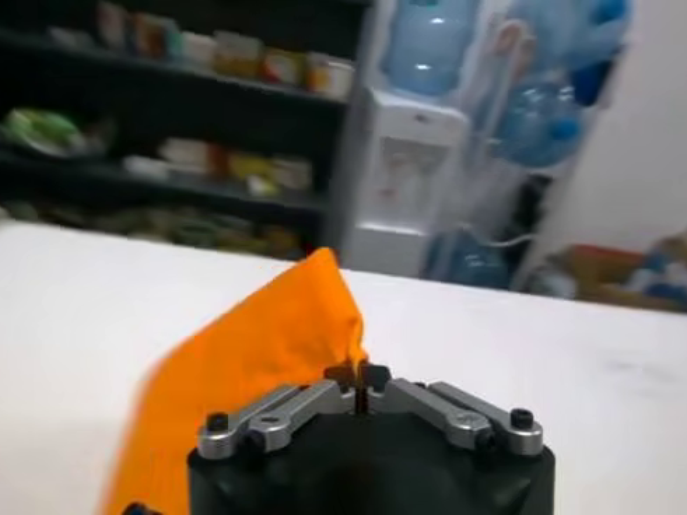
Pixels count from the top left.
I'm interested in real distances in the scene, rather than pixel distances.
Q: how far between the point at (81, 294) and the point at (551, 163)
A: 4.8 ft.
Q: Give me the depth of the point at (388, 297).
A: 2.1 ft.
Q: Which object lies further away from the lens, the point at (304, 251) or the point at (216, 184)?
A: The point at (304, 251).
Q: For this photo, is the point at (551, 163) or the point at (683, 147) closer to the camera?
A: The point at (551, 163).
